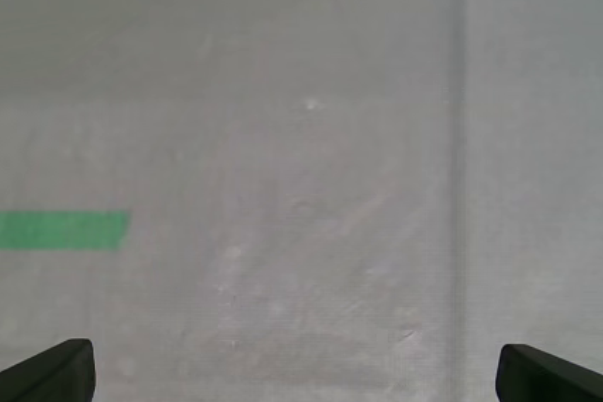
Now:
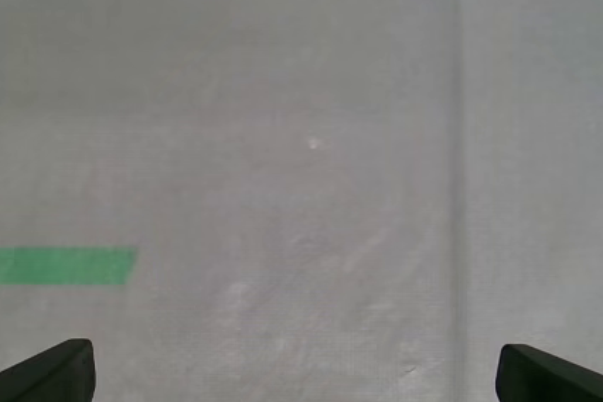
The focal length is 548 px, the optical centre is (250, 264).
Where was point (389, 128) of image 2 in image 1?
[389, 87]
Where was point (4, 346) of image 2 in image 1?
out of view
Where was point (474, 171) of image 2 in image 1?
[475, 133]
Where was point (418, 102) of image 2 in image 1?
[418, 61]
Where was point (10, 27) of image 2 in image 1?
out of view
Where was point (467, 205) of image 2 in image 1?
[467, 168]
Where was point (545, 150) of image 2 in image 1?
[547, 111]
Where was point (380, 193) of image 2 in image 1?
[378, 154]
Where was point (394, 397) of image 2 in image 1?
[390, 361]
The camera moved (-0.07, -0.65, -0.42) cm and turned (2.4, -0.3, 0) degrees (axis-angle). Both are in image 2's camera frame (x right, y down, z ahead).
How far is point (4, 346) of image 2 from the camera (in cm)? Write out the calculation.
Same point in image 1: out of view, so can't triangulate
Depth: about 27.9 cm
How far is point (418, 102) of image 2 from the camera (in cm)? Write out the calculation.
Same point in image 1: (418, 61)
Lens distortion: small
Without the rotation = (418, 61) rotated by (-2.4, 0.3, 0) degrees = (419, 86)
Parallax in y = 86 - 102 = -16 px
Pixels from centre = 86 - 264 = -178 px
Depth = (focal length * move down - pixels from centre * move ahead) / parallax = (548 * (-0.65) - (-178) * (-0.42)) / (-16) = (-356.2 - 74.76) / (-16) = -430.96 / (-16) = 26.9 cm
